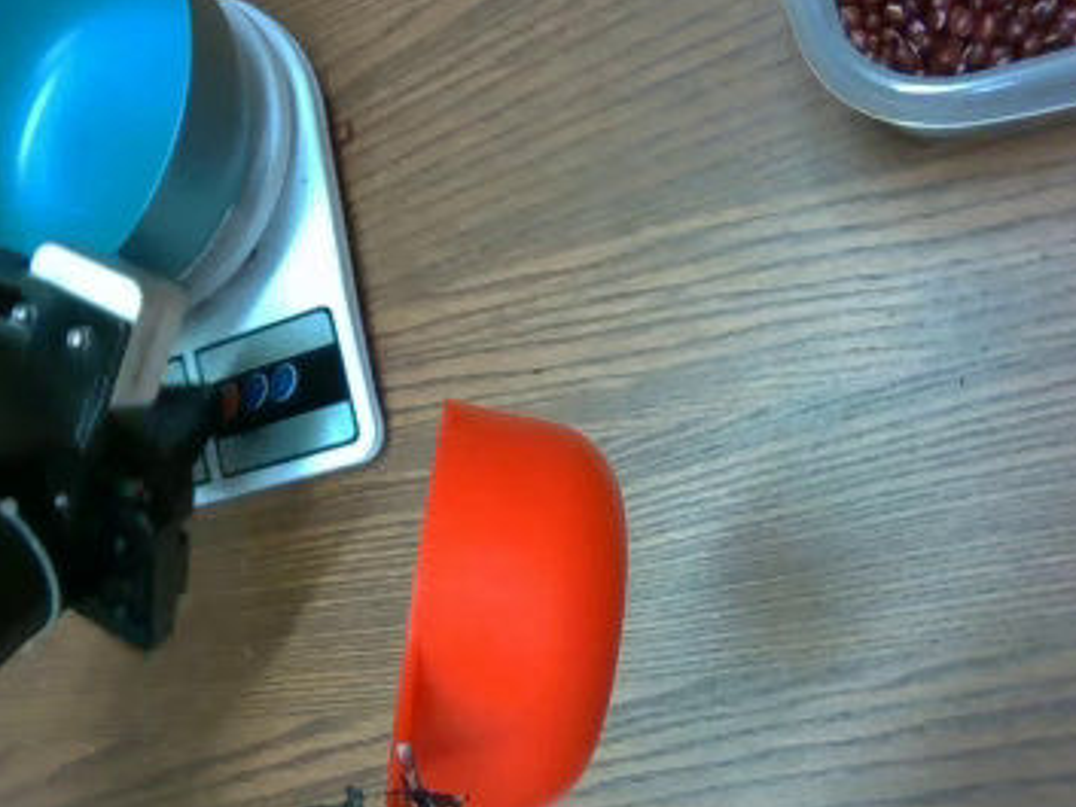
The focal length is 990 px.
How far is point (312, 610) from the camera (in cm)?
41.2
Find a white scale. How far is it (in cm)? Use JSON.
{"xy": [248, 327], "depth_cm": 40.4}
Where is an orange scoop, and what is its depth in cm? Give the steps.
Position in the image: (519, 567)
Edge pixels: (414, 611), (616, 641)
Apparent span = √((616 - 414)² + (641 - 611)²) = 204 px
True span ≈ 2.6 cm
Depth = focal length × true span / apparent span = 990 × 2.6 / 204 = 12.6 cm
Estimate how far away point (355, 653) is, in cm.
40.2
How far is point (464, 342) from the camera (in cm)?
38.8
